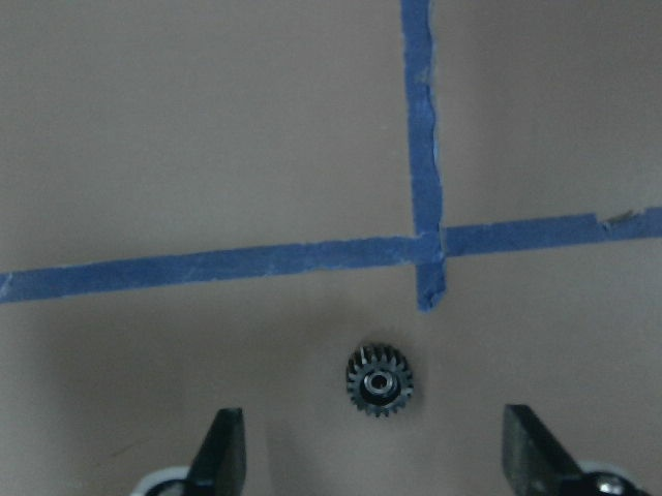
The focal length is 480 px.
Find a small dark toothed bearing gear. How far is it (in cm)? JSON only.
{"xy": [380, 388], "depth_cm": 16.1}
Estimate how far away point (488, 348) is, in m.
0.165
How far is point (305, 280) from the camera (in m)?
0.159
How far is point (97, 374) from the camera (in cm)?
16.4
